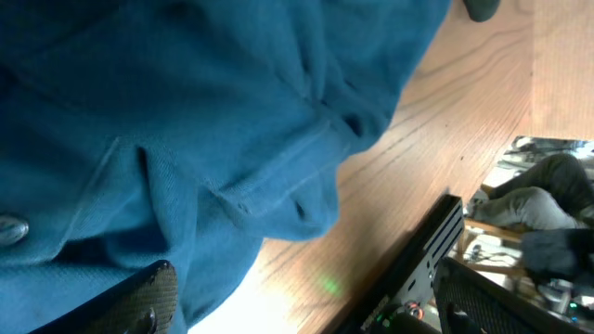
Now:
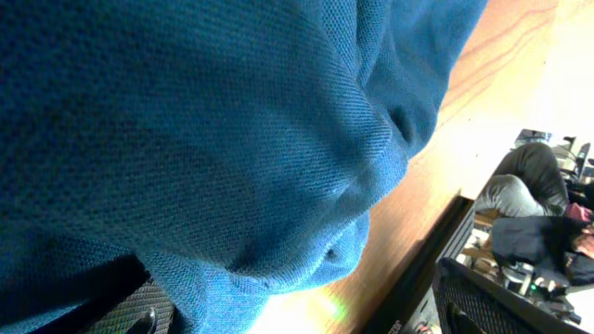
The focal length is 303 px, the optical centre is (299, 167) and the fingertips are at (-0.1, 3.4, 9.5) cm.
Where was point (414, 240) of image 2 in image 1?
[402, 230]
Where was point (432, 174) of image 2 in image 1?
[413, 173]
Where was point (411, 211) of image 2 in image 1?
[394, 204]
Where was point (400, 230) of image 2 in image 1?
[384, 219]
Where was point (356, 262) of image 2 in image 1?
[329, 226]
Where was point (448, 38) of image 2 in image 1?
[399, 63]
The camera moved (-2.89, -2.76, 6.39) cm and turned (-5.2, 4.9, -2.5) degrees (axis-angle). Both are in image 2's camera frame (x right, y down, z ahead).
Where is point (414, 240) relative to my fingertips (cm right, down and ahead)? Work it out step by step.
Same point in image 1: (402, 230)
Lens distortion: small
Corrected for the turn = (402, 230) rotated by (5.2, -4.9, 2.5) degrees = (370, 204)
Parallax in x = 370 - 414 = -44 px
Pixels from centre = 370 - 299 = 71 px
Depth = (focal length · move right - pixels from centre · move ahead) / parallax = (303 · (-2.89) - 71 · 6.39) / (-44) = (-875.67 - 453.69) / (-44) = -1329.36 / (-44) = 30.2 cm
Right of the camera = (x - centre x) · depth / focal length = (414 - 299) · 30.2 / 303 = 11.5 cm
Down from the camera = (y - centre y) · depth / focal length = (240 - 167) · 30.2 / 303 = 7.3 cm
From the fingertips = (right, down, depth) - fingertips = (11.5, 7.3, 30.2) - (-0.1, 3.4, 9.5) = (11.6, 3.9, 20.7) cm
Would closing now pinch that exact spot? no
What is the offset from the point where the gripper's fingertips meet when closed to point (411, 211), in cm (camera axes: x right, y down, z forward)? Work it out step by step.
Same point in image 1: (394, 204)
Lens distortion: small
Corrected for the turn = (394, 204) rotated by (5.2, -4.9, 2.5) degrees = (365, 179)
Parallax in x = 365 - 411 = -46 px
Pixels from centre = 365 - 299 = 66 px
Depth = (focal length · move right - pixels from centre · move ahead) / parallax = (303 · (-2.89) - 66 · 6.39) / (-46) = (-875.67 - 421.74) / (-46) = -1297.41 / (-46) = 28.2 cm
Right of the camera = (x - centre x) · depth / focal length = (411 - 299) · 28.2 / 303 = 10.4 cm
Down from the camera = (y - centre y) · depth / focal length = (211 - 167) · 28.2 / 303 = 4.1 cm
From the fingertips = (right, down, depth) - fingertips = (10.4, 4.1, 28.2) - (-0.1, 3.4, 9.5) = (10.5, 0.7, 18.7) cm
Would closing now pinch that exact spot? no
